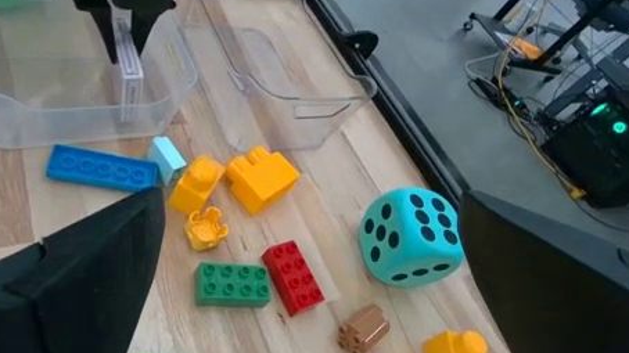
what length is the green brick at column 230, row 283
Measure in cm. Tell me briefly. End to end, the green brick at column 230, row 283 spans about 6.5 centimeters.
